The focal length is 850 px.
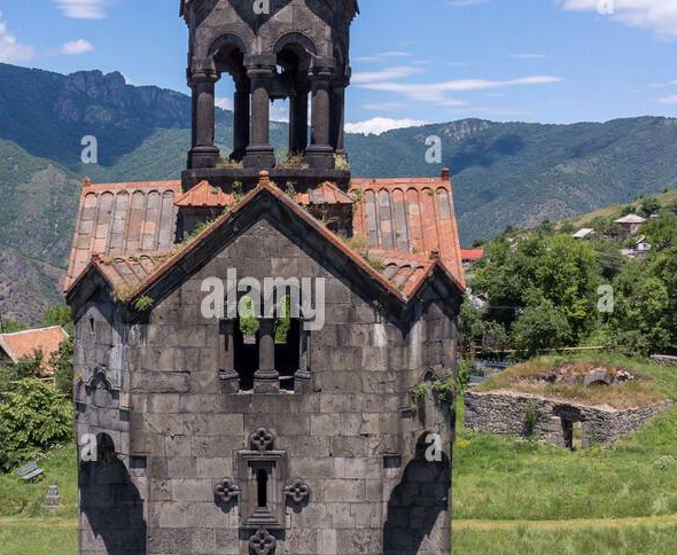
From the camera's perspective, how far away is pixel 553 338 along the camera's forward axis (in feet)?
179

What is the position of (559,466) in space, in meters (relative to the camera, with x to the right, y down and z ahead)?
(9.06, 7.85, 35.71)

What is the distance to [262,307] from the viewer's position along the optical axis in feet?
52.6

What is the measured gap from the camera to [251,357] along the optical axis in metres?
17.2

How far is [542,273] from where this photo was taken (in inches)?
2278

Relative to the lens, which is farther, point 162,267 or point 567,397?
point 567,397

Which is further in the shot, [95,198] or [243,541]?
[95,198]

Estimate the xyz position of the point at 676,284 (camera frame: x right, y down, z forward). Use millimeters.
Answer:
(20389, 602, 54207)

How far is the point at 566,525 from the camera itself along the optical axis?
28660mm

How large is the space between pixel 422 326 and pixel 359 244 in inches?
83.6

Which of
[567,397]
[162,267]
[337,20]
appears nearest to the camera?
[162,267]

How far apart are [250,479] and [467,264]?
62.5 m

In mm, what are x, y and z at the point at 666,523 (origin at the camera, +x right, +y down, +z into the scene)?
(10596, 8049, 28250)

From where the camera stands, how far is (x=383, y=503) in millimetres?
16114

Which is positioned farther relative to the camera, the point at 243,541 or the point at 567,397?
the point at 567,397

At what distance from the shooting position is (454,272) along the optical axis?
1754 centimetres

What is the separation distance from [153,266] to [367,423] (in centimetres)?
518

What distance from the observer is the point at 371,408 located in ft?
52.7

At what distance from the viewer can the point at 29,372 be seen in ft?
164

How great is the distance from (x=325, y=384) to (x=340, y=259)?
2364 mm

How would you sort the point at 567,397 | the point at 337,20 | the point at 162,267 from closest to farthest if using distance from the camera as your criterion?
the point at 162,267 < the point at 337,20 < the point at 567,397

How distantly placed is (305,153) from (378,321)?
4.51 meters

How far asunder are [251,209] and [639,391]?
31.5 metres
